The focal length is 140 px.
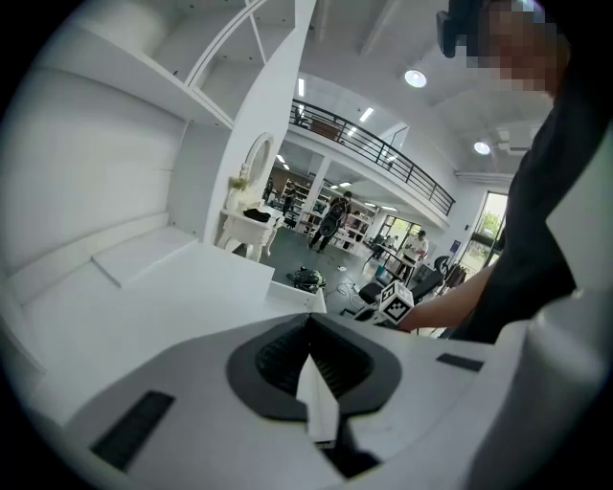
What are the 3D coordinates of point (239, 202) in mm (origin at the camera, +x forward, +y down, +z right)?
(1210, -387, -608)

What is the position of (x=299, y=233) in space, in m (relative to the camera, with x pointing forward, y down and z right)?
(4.379, -0.368, -0.237)

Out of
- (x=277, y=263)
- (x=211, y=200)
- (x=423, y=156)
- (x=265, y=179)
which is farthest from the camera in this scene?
(x=423, y=156)

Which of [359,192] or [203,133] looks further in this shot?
[359,192]

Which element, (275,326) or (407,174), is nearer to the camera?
(275,326)

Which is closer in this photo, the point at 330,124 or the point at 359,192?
the point at 330,124

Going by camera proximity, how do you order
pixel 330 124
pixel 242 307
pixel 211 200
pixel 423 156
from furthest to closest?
1. pixel 423 156
2. pixel 330 124
3. pixel 211 200
4. pixel 242 307

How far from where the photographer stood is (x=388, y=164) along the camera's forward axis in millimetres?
4025

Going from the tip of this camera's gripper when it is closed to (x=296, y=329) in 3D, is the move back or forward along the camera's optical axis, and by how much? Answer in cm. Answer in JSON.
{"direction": "back", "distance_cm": 2.2}

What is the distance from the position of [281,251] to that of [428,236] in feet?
19.808

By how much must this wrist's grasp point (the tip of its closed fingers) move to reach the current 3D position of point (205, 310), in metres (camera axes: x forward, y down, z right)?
(0.211, 0.123, -0.281)

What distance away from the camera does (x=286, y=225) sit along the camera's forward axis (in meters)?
4.516

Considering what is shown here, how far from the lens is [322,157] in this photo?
3.847m

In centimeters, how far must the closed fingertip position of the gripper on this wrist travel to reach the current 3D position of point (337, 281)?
265.5

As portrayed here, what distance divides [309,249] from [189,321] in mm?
3281

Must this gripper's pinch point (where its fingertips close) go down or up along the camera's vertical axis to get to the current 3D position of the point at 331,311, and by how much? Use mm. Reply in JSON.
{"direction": "down", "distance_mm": 843}

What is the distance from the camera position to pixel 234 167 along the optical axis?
3.409ft

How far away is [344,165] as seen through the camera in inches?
150.59

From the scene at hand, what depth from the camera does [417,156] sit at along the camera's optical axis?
13.258 ft

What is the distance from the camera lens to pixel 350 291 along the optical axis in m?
2.488

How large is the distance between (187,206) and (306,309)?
737 mm

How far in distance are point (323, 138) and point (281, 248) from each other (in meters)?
3.265

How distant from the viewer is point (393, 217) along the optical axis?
5417 mm

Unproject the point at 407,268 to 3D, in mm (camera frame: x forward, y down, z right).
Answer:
(3578, 665, 2842)

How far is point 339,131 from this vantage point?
3.621m

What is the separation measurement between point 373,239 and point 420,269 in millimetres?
2354

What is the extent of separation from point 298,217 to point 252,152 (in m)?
3.130
